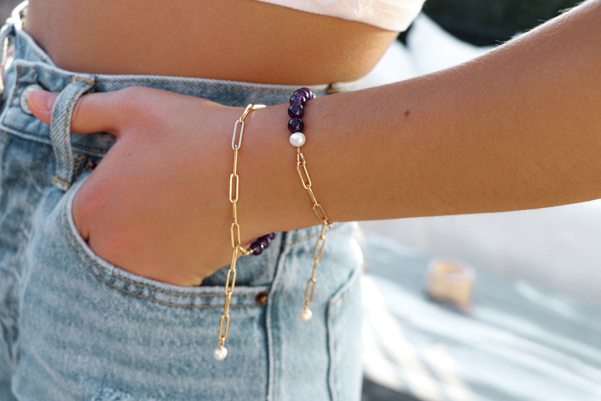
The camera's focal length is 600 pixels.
| sensor-to-beaded bracelet @ (236, 235) distance (inches) | 10 |
| further back: the spot at (490, 155) or the denim belt loop | denim belt loop |
| depth reading for the spot at (97, 11) (inches) | 11 |
| d(the beaded bracelet @ (236, 235), the denim belt loop @ (66, 128)) (inches) | 4 |
